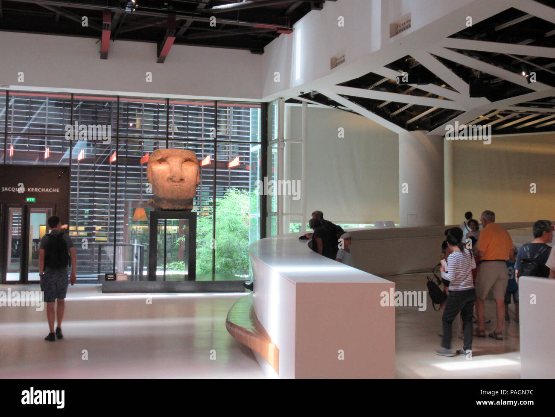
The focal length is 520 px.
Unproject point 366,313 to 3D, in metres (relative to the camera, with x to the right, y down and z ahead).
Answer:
(0.70, 0.82, 4.10)

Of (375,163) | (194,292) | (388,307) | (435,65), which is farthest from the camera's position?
(375,163)

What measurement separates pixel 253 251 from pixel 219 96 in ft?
32.3

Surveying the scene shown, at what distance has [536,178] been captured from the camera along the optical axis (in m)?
22.1

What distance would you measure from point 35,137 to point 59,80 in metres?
2.02

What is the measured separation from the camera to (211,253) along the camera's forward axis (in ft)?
55.4

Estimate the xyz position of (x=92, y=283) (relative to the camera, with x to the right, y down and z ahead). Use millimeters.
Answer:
(-5388, 2169, 15281)

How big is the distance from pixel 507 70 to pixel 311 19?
15.5 feet

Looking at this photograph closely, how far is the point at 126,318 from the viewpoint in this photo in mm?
9242

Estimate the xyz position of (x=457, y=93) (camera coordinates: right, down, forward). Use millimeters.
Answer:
(4286, -2747, 12531)

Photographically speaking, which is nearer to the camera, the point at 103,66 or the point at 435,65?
the point at 435,65

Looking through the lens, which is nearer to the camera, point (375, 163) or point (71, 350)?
point (71, 350)

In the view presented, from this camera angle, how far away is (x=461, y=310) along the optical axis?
6.22m

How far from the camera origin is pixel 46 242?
24.2 feet

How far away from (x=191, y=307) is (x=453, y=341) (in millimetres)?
5385

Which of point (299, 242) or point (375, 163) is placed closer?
point (299, 242)

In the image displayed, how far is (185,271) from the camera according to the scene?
1398cm

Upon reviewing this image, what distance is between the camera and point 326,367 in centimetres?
406

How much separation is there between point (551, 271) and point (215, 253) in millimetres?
12772

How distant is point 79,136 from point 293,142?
6536mm

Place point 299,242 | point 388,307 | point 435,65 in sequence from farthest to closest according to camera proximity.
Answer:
point 435,65
point 299,242
point 388,307

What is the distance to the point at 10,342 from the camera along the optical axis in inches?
288
